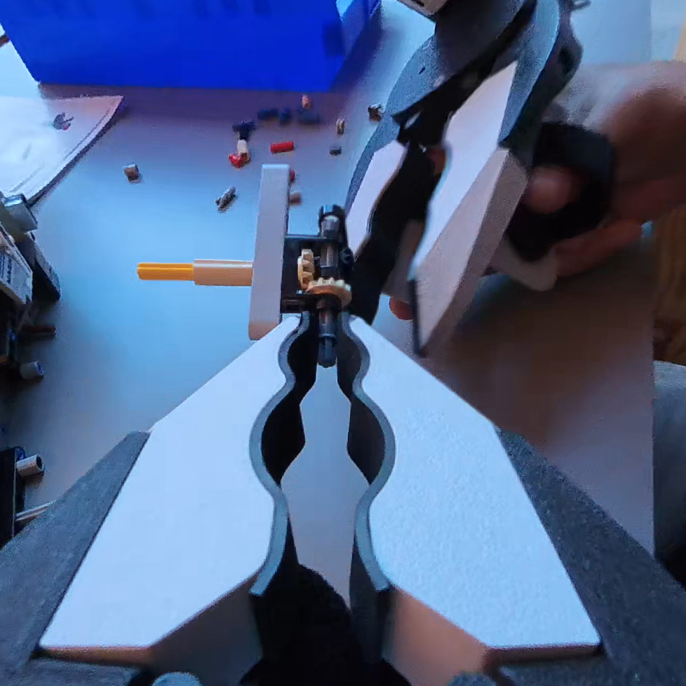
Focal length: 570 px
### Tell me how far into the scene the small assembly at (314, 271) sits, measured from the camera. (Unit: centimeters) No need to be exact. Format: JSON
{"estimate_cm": 15}

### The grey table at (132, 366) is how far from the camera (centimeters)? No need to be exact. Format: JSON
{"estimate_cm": 27}

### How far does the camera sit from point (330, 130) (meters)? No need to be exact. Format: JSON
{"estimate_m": 0.40}

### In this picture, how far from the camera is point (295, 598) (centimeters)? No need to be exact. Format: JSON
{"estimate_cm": 19}

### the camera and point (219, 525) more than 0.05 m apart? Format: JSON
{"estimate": true}

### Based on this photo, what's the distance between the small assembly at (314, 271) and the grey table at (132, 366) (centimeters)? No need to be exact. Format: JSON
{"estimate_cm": 16}

